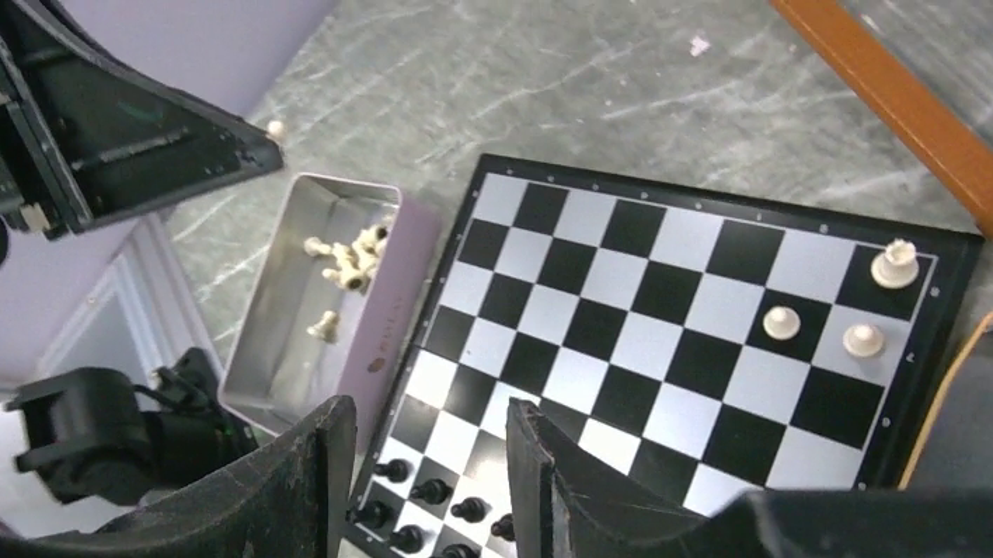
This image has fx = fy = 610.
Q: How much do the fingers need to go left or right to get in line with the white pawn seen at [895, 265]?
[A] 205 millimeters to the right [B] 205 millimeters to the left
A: [A]
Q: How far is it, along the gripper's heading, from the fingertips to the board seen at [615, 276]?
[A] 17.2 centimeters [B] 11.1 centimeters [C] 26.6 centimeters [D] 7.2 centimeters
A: [A]
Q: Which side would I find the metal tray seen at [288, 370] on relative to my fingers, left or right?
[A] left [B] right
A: [A]
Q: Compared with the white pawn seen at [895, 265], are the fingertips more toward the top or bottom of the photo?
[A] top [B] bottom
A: [B]
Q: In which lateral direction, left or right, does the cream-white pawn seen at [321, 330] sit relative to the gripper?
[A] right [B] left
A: [B]
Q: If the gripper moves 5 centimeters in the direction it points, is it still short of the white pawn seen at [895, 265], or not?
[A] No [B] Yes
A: [B]
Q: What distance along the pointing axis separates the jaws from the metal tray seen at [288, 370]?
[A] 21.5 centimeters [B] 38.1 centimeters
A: [A]
